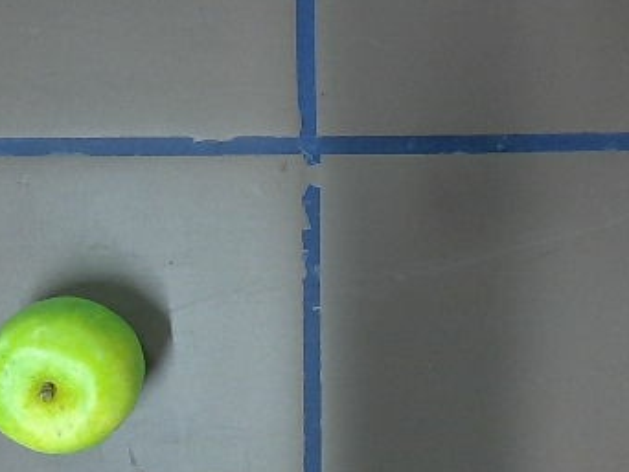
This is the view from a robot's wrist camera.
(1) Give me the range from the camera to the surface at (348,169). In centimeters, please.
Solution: I'd estimate 46.8 cm.
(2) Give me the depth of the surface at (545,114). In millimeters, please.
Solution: That's 465 mm.
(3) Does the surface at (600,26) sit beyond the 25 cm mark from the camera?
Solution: yep
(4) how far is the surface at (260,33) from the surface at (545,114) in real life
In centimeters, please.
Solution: Roughly 15.9 cm.
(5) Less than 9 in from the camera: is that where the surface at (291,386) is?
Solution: nope
